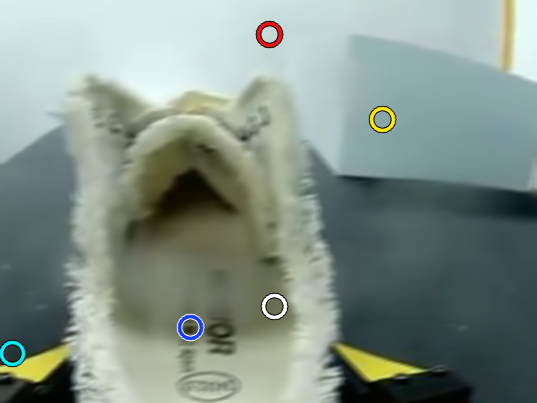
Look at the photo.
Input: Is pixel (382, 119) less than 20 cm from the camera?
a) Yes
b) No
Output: b
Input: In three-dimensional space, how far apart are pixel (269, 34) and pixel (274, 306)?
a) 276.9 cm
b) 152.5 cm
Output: b
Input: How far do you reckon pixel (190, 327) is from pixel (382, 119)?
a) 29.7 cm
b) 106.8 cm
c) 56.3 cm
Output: a
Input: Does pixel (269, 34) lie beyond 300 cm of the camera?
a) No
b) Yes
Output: a
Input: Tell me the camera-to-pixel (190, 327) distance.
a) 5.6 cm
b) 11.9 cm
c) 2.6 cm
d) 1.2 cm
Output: b
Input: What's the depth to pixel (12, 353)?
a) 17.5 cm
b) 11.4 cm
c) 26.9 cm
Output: b
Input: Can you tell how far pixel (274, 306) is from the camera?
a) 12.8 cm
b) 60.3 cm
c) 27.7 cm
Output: a
